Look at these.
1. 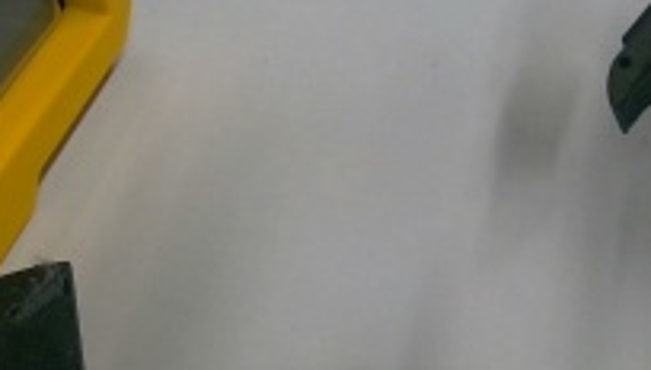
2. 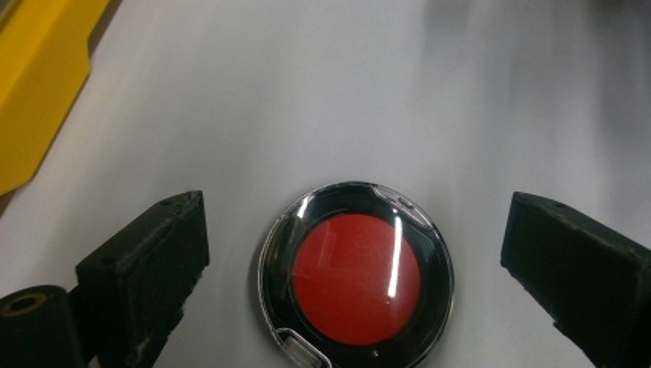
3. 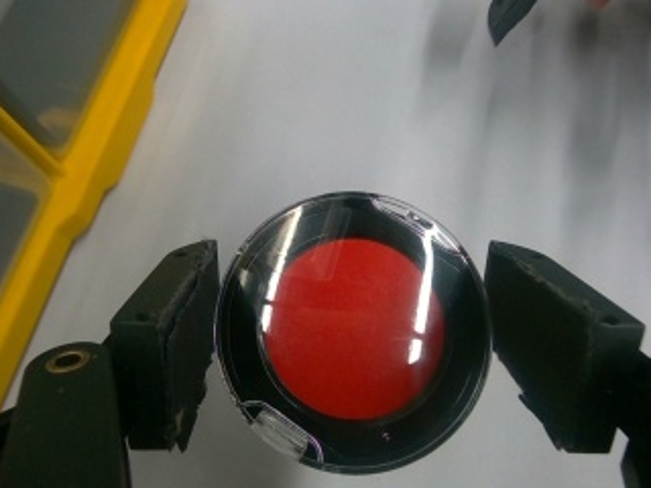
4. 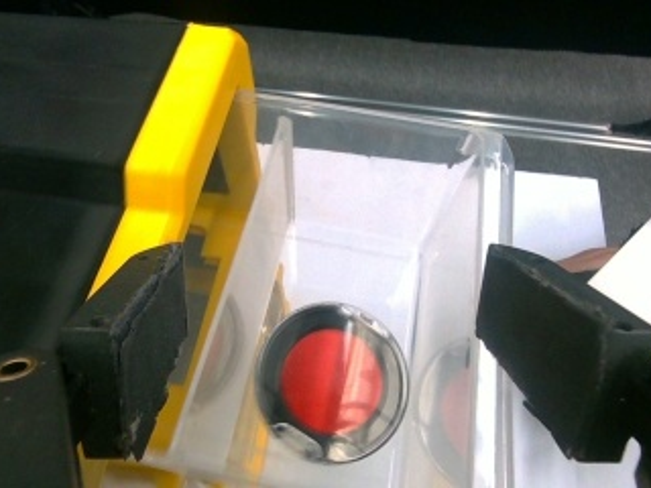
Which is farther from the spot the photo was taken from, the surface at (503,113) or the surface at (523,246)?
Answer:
The surface at (503,113).
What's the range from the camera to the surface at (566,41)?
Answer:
About 1335 mm.
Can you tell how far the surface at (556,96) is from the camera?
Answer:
About 1390 mm.
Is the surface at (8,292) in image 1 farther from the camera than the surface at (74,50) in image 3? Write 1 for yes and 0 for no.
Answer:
0
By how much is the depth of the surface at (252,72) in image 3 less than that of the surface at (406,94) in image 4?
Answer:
1112 mm.
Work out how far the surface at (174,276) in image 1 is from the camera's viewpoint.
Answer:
About 198 mm.
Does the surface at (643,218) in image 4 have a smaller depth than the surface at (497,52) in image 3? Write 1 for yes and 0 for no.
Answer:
0
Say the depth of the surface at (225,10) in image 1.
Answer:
About 270 mm.
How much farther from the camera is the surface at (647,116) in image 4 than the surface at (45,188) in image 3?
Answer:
1201 mm.
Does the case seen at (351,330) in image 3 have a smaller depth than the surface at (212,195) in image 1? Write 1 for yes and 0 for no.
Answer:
1
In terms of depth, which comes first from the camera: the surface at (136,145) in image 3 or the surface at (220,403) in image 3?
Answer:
The surface at (220,403) in image 3.
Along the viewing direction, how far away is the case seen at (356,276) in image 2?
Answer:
About 106 mm.
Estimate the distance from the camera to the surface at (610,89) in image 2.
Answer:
About 148 mm.
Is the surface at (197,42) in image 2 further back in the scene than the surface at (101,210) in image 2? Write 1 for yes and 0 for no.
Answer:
1
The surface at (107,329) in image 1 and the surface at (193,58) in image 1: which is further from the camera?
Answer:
The surface at (193,58) in image 1.
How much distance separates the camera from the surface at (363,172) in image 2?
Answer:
About 128 mm.
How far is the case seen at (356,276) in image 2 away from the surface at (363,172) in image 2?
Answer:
About 41 mm.
